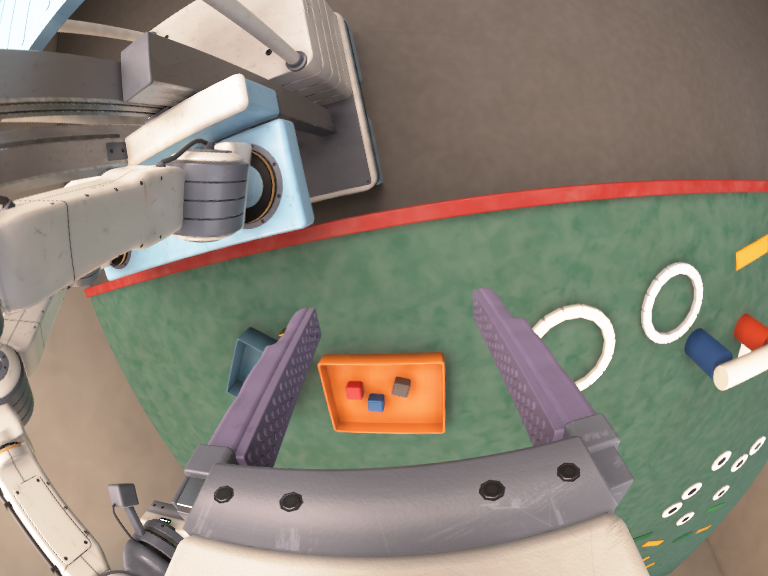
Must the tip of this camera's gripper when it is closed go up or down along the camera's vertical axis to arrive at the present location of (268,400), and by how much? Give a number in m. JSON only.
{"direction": "down", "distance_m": 0.024}

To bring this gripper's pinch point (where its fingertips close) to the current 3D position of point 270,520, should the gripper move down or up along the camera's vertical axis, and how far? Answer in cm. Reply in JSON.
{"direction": "down", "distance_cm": 2.9}

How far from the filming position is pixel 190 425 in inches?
34.82

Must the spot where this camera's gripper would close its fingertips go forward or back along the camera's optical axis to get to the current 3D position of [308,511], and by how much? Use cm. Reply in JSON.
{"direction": "back", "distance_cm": 11.9}

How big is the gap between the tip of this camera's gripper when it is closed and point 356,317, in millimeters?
487

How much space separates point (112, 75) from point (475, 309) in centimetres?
47.5

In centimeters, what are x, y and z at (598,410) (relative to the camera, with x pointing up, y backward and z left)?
(-30.7, -65.7, -53.8)

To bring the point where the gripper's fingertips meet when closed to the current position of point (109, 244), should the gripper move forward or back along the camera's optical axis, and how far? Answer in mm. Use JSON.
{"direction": "forward", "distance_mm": 23}

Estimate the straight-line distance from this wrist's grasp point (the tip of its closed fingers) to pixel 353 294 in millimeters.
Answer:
469

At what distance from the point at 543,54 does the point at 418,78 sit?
0.54 metres

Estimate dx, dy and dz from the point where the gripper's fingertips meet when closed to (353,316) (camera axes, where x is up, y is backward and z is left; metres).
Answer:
(-0.044, -0.481, 0.067)

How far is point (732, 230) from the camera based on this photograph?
44.7cm

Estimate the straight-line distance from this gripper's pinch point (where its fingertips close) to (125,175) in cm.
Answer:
27.0

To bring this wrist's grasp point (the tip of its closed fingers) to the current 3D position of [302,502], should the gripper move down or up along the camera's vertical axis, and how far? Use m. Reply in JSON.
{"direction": "down", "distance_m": 0.027}

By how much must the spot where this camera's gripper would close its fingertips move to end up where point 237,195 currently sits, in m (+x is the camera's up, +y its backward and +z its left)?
(0.122, -0.179, 0.178)

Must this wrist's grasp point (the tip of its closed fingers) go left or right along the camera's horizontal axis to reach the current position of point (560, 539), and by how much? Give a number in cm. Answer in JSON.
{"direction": "right", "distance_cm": 2.2}

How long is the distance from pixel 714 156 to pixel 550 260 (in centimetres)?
153.1

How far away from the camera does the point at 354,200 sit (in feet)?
4.29

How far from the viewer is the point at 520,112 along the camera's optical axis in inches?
42.77

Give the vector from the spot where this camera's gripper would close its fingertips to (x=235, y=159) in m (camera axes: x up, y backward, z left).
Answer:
(0.162, -0.163, 0.177)
